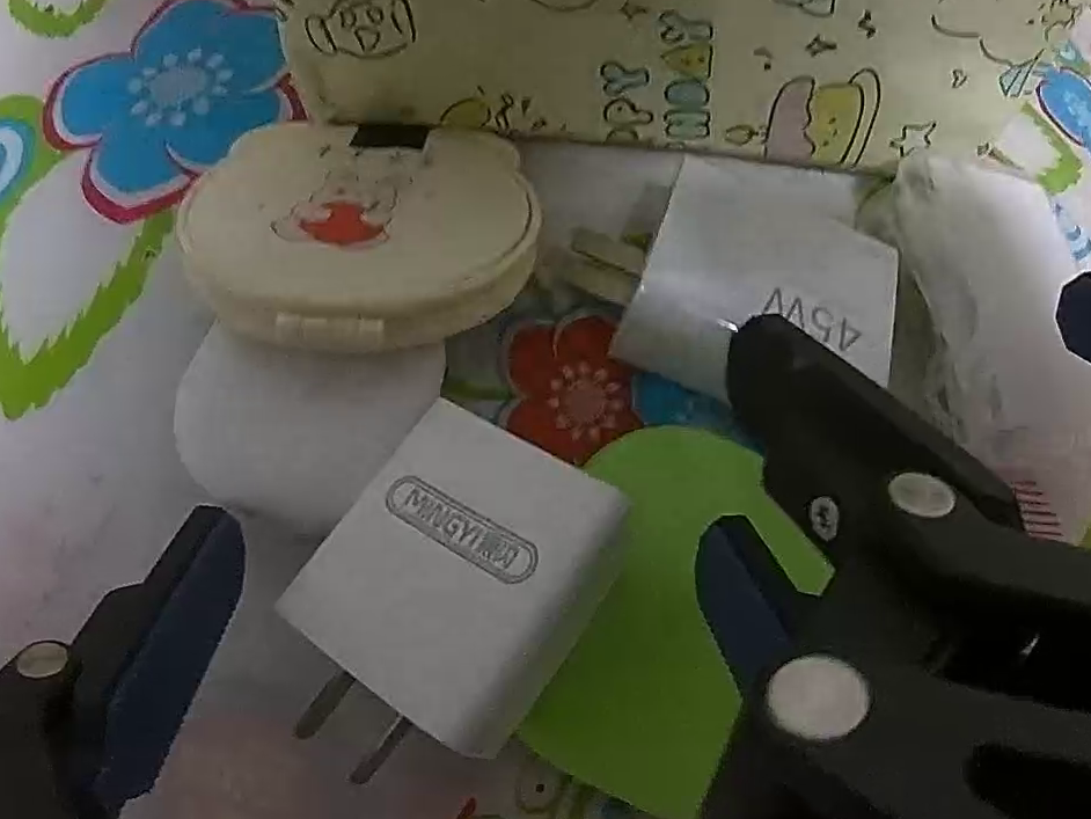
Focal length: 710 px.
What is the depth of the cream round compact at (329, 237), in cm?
14.0
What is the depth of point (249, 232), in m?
0.131
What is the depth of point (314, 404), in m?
0.124
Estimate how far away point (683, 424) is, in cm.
14.7
